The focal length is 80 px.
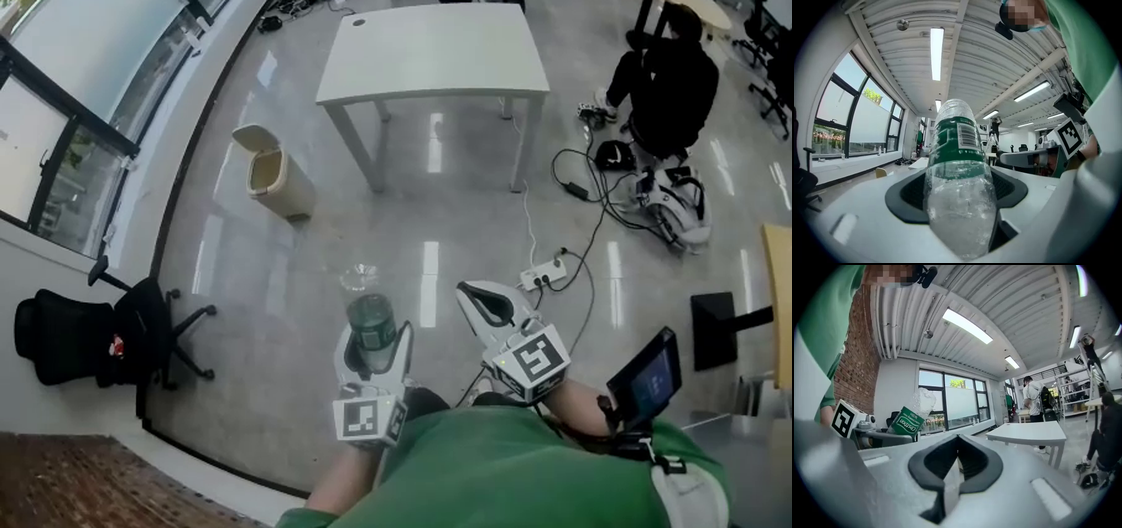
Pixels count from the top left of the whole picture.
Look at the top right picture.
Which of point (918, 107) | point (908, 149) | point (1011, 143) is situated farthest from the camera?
point (1011, 143)

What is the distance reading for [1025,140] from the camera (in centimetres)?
448.8

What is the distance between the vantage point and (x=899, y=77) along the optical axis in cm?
179.0

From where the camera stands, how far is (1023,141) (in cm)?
457.2

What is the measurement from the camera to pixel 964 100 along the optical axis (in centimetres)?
307.2

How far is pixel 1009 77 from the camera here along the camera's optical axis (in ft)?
5.246

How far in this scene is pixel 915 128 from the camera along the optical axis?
368.5cm

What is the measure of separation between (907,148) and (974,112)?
3957 mm

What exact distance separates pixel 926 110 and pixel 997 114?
4239 millimetres

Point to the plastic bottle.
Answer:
[958,175]

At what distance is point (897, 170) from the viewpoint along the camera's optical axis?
192.3cm

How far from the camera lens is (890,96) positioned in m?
2.271

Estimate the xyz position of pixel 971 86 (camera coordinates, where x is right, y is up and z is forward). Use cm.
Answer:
(46.3, 140.6, 225.0)

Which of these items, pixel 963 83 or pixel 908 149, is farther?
pixel 908 149

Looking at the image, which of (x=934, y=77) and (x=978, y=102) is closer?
(x=934, y=77)

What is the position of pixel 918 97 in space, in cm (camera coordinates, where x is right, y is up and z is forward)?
(-170.6, 144.0, 304.3)

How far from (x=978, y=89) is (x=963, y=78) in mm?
706

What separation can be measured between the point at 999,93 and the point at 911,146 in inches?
171.98
